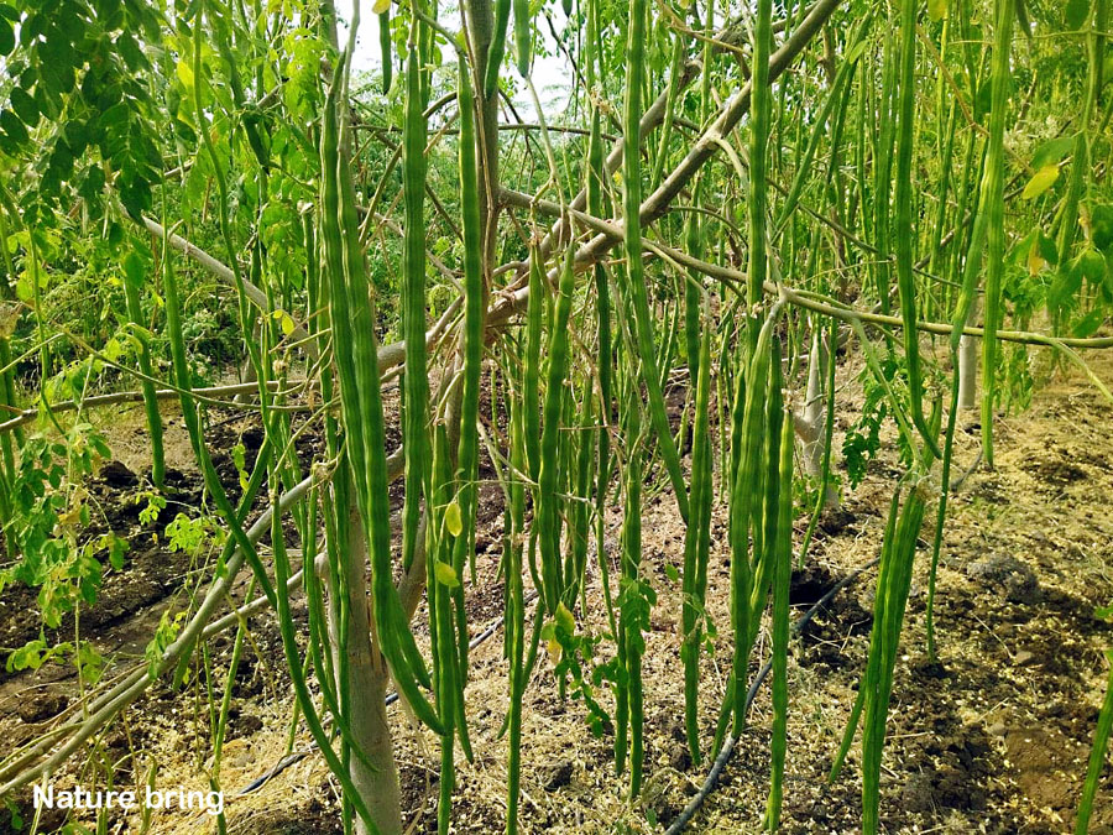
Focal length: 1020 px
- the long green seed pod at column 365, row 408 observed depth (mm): 731
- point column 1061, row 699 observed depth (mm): 1569
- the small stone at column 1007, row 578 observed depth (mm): 1851
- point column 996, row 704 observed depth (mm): 1578
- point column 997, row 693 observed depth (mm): 1600
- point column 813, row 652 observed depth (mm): 1732
